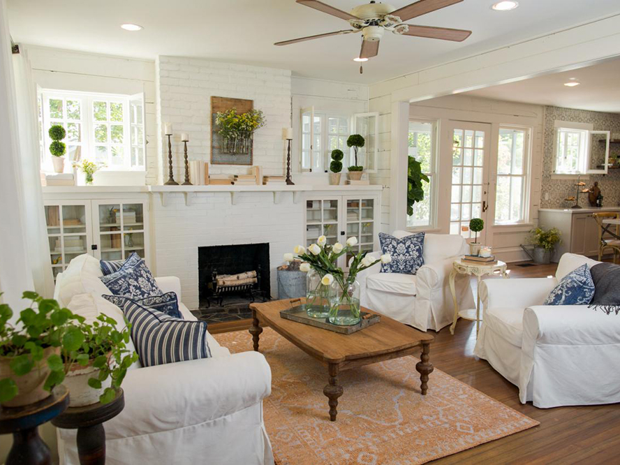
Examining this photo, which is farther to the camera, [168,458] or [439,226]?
[439,226]

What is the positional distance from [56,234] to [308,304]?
9.29 ft

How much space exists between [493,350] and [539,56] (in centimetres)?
259

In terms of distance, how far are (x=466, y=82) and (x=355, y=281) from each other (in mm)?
2854

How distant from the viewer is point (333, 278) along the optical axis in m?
3.12

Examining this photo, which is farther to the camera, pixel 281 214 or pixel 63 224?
pixel 281 214

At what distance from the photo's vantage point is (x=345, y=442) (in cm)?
251

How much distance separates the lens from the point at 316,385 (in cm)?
319

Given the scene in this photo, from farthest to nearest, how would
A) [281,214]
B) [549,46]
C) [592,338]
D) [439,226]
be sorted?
[439,226] → [281,214] → [549,46] → [592,338]

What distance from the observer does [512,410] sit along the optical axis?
2833 mm

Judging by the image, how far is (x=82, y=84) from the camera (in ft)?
16.3

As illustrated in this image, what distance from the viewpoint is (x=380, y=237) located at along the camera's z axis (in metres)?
4.90

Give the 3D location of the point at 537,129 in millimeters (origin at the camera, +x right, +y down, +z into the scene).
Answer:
(3898, -1761, 7941)

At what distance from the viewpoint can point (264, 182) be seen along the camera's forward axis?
5514 mm

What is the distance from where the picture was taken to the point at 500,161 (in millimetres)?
7787

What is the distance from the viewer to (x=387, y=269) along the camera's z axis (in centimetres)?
473

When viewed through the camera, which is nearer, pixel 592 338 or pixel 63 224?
pixel 592 338

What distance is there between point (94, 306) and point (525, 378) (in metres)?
2.53

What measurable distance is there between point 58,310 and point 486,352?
10.3ft

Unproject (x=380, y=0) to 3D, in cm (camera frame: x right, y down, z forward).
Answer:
(52, -172, 347)

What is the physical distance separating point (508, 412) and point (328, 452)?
1162mm

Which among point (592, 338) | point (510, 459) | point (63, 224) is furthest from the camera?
point (63, 224)

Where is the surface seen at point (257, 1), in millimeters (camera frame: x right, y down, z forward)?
(-371, -1651, 3384)
